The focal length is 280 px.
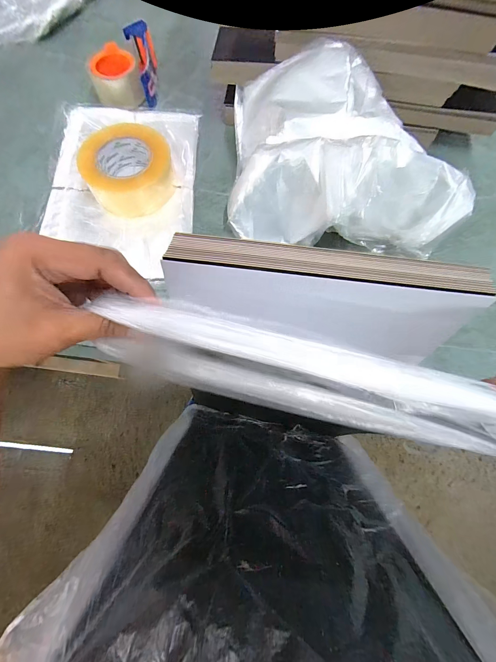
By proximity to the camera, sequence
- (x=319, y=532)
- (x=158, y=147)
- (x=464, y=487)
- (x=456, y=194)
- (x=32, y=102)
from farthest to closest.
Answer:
(x=464, y=487), (x=32, y=102), (x=158, y=147), (x=456, y=194), (x=319, y=532)

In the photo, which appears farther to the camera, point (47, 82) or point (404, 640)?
point (47, 82)

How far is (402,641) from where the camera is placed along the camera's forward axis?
6.92 inches

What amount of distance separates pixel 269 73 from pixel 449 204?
32.7cm

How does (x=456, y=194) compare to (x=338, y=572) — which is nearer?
(x=338, y=572)

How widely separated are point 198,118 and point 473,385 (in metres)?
0.588

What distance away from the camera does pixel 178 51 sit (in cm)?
58.2

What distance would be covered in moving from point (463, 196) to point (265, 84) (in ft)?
1.057

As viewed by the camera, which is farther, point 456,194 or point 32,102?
point 32,102

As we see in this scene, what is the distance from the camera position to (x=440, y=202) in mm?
357

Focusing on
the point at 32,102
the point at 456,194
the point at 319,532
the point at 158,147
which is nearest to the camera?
the point at 319,532

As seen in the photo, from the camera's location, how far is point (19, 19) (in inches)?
21.22

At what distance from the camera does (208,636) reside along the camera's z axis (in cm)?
16.3

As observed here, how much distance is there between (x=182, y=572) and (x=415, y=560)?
0.200 meters

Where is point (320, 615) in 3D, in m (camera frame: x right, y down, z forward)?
(0.049, 0.191, 0.186)

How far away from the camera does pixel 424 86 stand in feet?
1.428

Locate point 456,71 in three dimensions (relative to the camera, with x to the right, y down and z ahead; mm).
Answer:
(310, -386, 411)

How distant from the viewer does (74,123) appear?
18.64 inches

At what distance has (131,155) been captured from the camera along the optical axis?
455mm

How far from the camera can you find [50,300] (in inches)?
5.89

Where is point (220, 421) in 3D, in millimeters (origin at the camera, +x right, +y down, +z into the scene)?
(-47, 153, 469)

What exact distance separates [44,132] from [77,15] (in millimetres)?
350

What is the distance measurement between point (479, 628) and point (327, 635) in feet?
0.332
